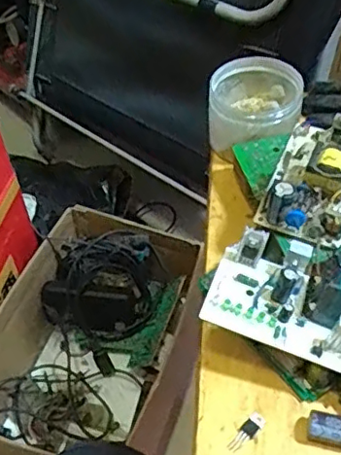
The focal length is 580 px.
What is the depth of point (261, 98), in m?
0.520
